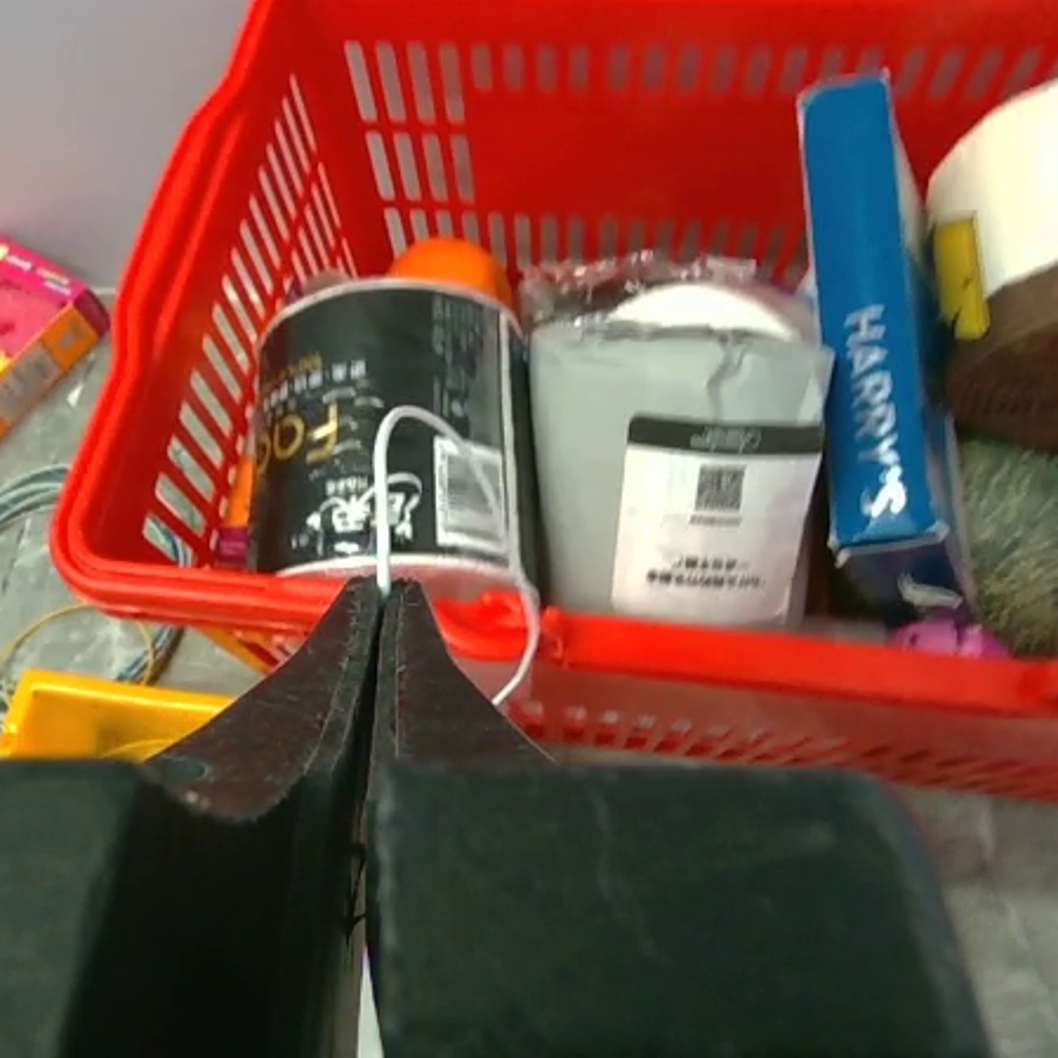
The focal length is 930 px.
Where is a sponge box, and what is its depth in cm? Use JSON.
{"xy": [894, 451], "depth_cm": 29.5}
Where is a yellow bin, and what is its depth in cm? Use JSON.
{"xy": [64, 715], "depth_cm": 45.6}
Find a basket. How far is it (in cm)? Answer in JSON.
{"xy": [543, 109], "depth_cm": 45.2}
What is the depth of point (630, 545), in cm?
30.2
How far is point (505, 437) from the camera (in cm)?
30.4
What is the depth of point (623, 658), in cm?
25.6
